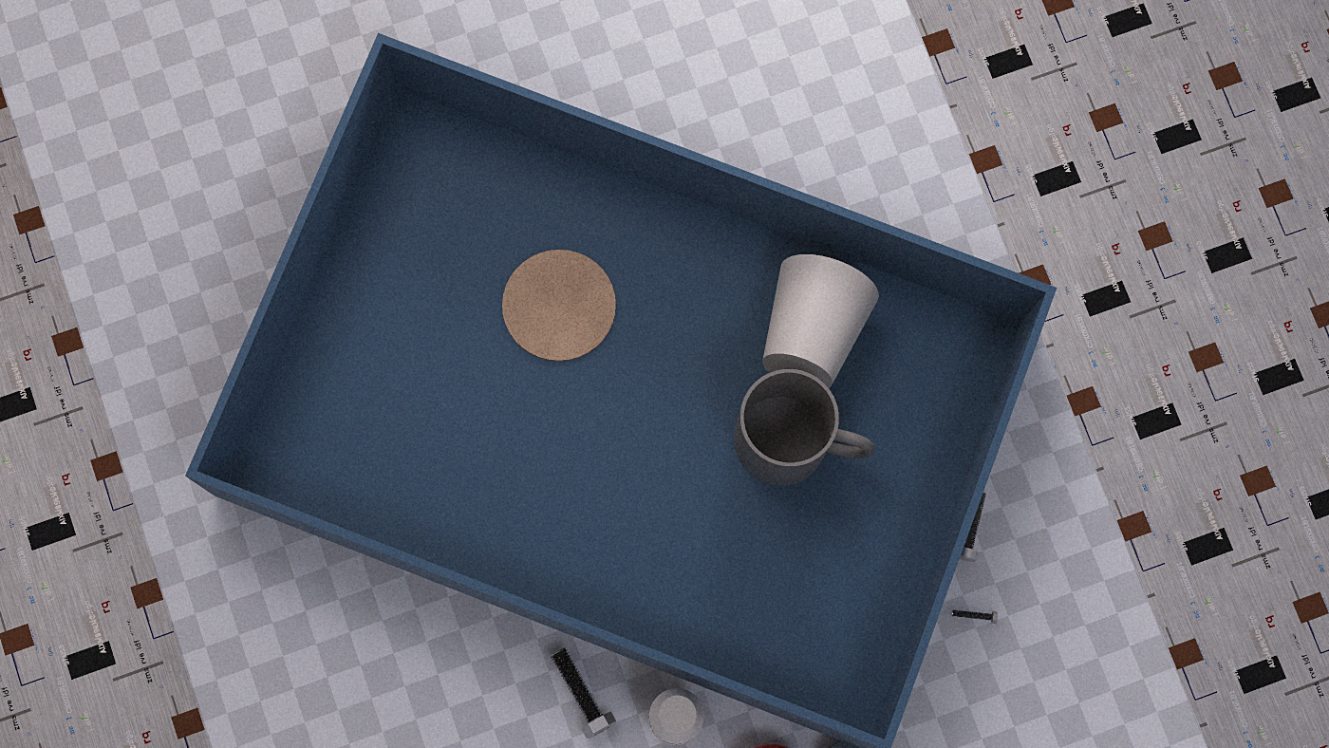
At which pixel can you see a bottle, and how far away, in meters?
(676, 717), 1.662 meters

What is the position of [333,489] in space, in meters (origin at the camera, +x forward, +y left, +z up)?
(1.799, 0.283, -0.099)

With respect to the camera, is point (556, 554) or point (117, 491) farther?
point (117, 491)

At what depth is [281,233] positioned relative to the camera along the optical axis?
1.84 metres

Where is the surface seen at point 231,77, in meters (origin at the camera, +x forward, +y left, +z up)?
(1.872, 0.385, 0.264)

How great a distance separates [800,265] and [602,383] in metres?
0.20

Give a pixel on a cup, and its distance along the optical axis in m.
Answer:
(816,315), 1.742 m

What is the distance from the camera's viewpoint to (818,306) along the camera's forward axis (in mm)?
1745

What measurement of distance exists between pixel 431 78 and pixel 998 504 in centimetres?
60.7

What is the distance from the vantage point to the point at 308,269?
1796mm

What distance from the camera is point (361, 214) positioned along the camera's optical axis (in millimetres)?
1846

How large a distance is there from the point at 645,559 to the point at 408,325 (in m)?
0.29

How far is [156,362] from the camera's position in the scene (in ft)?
5.98

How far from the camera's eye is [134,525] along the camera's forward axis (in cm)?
253.7

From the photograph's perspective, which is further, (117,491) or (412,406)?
(117,491)

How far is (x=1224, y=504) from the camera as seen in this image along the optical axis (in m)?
2.56

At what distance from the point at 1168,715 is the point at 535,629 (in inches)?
21.18

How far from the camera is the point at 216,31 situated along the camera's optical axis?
1879 mm

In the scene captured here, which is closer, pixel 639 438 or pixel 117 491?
pixel 639 438
